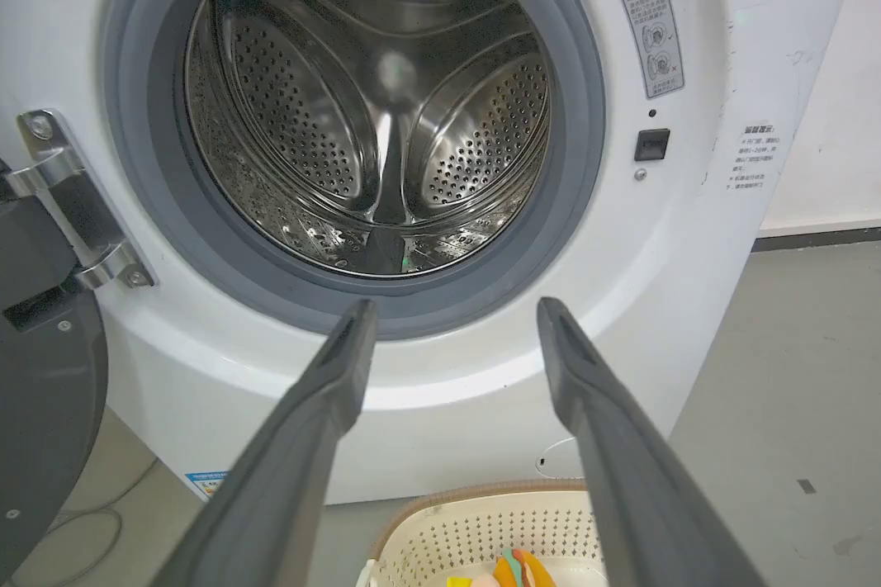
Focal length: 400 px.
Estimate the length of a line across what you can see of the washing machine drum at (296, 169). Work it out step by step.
True size ~ 33.5 cm
Opposite edges: (130, 169), (597, 169)
Apparent size = 597 - 130 = 467 px
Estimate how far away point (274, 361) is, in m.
0.40
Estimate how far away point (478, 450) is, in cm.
48.7
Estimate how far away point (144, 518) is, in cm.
59.1
